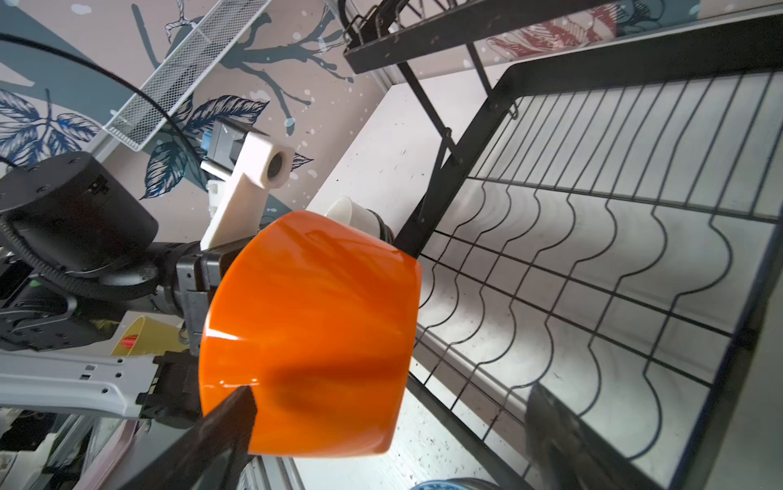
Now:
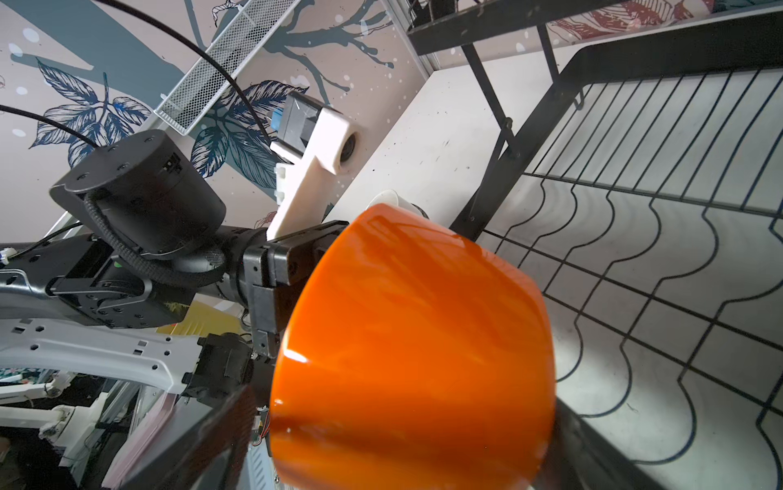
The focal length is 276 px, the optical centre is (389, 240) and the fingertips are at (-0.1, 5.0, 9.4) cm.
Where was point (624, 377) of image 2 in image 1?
[548, 350]
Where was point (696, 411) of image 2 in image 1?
[601, 370]
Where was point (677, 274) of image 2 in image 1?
[588, 257]
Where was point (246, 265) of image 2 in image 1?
[179, 273]
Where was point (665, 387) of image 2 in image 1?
[580, 354]
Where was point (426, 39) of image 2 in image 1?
[360, 60]
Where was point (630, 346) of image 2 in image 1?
[552, 322]
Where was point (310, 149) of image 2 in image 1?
[238, 167]
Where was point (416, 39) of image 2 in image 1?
[351, 60]
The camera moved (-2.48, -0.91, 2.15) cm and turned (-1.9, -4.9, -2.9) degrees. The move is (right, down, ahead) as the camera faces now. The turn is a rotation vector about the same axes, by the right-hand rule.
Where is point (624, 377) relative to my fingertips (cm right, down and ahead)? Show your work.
In image 1: (548, 350)
Lens distortion: small
Corrected for the turn = (548, 350) rotated by (1.9, 4.9, 2.9) degrees = (573, 354)
Disparity in x = 573 - 624 = -51 px
Pixels from centre = 573 - 389 = 184 px
Depth = (focal length · move right - pixels from centre · move ahead) / disparity = (276 · (-2.48) - 184 · 2.15) / (-51) = (-684.48 - 395.6) / (-51) = -1080.08 / (-51) = 21.2 cm
Right of the camera ≈ 18.1 cm
Down from the camera ≈ 9.9 cm
Offset = (right, down, depth) - fingertips = (18.1, 9.9, 21.2) - (-0.1, 5.0, 9.4) = (18.2, 4.9, 11.8) cm
Is that point where the fingertips would close? no
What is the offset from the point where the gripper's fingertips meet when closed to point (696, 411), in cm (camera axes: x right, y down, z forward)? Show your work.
In image 1: (601, 370)
Lens distortion: small
Corrected for the turn = (601, 370) rotated by (1.9, 4.9, 2.9) degrees = (630, 380)
Disparity in x = 630 - 696 = -66 px
Pixels from centre = 630 - 389 = 241 px
Depth = (focal length · move right - pixels from centre · move ahead) / disparity = (276 · (-2.48) - 241 · 2.15) / (-66) = (-684.48 - 518.15) / (-66) = -1202.63 / (-66) = 18.2 cm
Right of the camera ≈ 20.3 cm
Down from the camera ≈ 10.6 cm
Offset = (right, down, depth) - fingertips = (20.3, 10.6, 18.2) - (-0.1, 5.0, 9.4) = (20.4, 5.6, 8.8) cm
Is that point where the fingertips would close? no
